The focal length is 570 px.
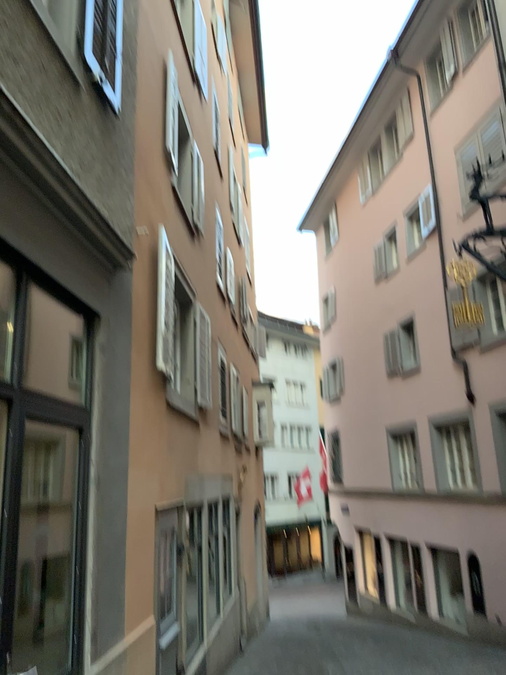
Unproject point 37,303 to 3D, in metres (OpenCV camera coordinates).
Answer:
(-1.18, -0.18, 3.06)

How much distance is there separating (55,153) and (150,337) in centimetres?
205

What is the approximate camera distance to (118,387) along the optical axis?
4.15 meters

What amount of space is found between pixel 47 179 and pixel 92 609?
2.59 meters

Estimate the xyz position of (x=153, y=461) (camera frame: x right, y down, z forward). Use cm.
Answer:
(-87, 108, 487)

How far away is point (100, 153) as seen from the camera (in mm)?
4090

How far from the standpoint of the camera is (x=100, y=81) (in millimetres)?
4098

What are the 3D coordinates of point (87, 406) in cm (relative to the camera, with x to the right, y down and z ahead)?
(-108, 45, 365)

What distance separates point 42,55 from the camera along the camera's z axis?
10.4ft

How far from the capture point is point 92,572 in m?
3.56

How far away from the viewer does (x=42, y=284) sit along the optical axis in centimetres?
309

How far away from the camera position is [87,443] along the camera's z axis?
365 cm

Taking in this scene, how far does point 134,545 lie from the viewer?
4320 mm

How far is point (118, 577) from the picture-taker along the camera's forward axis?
13.1 feet
